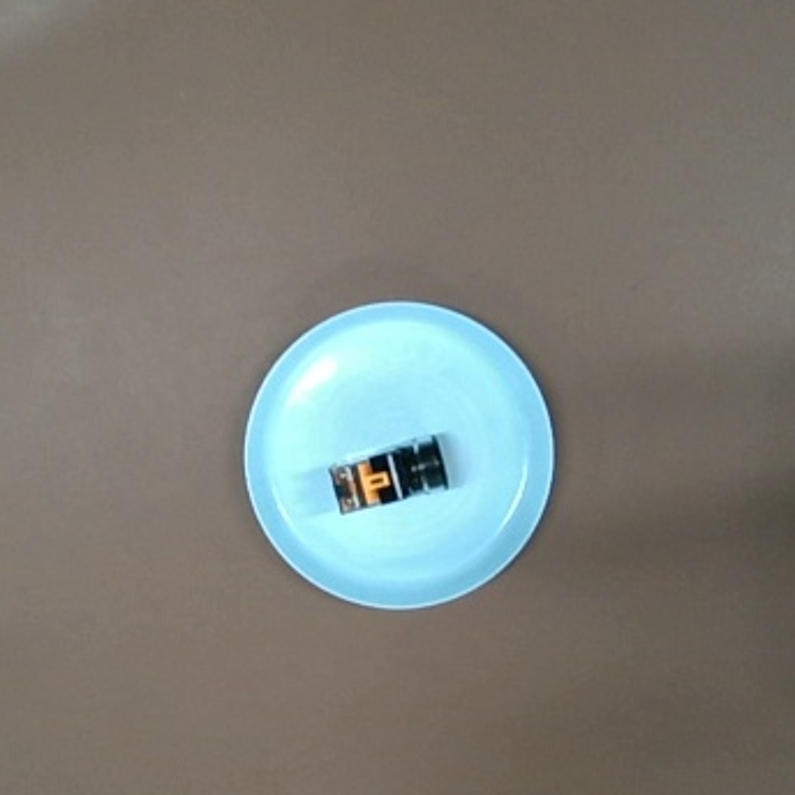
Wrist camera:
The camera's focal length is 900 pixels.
<question>Does the light-blue plate at (x=389, y=373) surpass 50 cm in width?
(A) No
(B) Yes</question>
<answer>A</answer>
<question>Need depth of the light-blue plate at (x=389, y=373) from the camera.
(A) 89 cm
(B) 145 cm
(C) 236 cm
(D) 54 cm</question>
<answer>D</answer>
